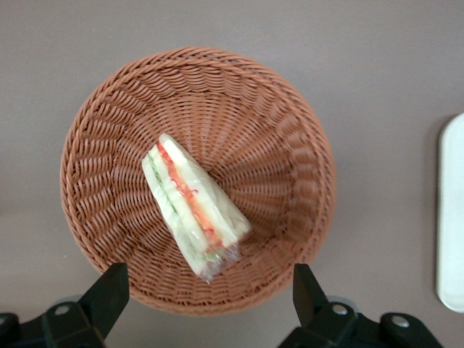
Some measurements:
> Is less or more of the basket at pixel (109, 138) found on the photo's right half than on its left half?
less
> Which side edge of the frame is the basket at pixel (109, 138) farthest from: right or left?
right
